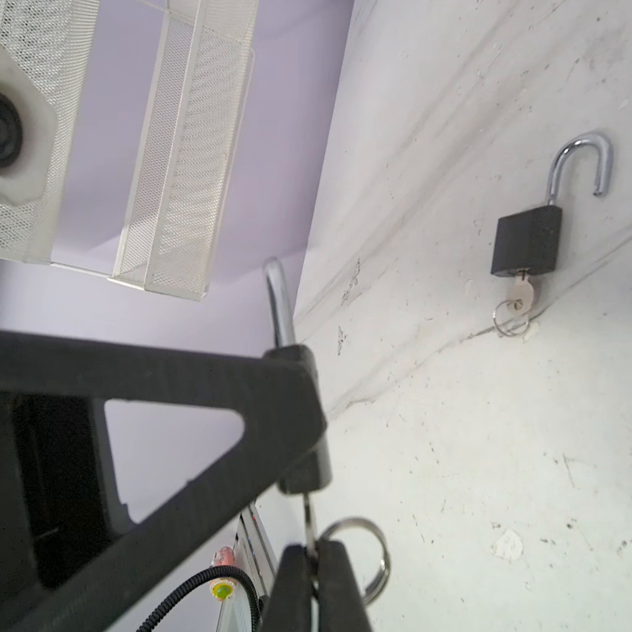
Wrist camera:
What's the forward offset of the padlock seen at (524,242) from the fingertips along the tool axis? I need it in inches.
I'd say 5.3in.

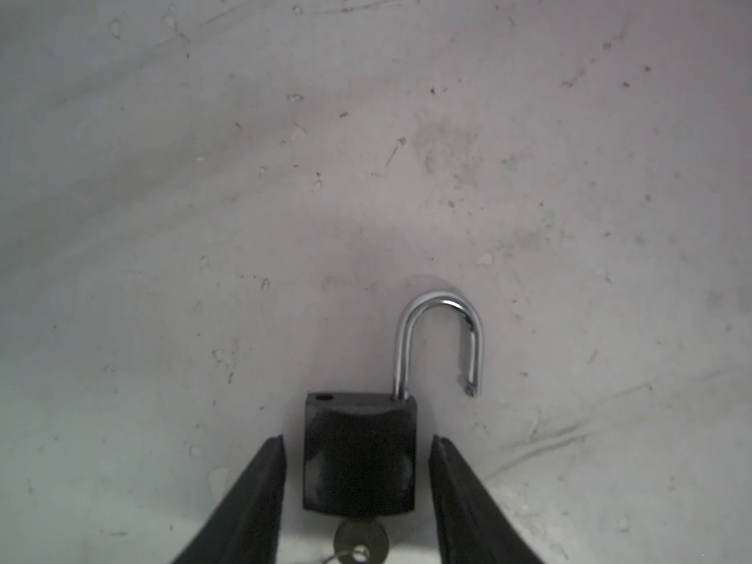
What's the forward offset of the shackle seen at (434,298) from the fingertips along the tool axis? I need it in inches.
I'd say 0.9in.

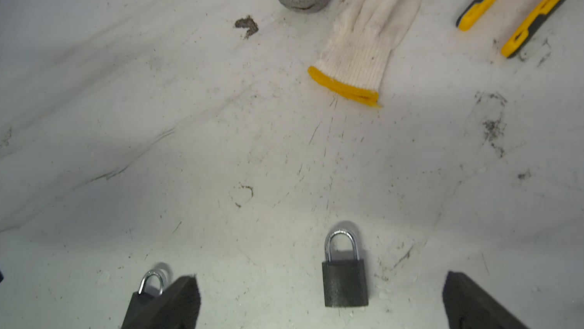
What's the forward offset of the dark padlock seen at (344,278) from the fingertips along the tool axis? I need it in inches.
I'd say 2.5in.

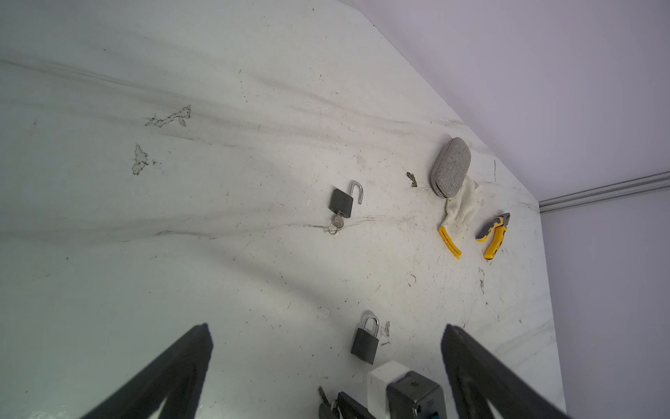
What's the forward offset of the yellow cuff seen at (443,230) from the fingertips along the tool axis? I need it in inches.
I'd say 12.1in.

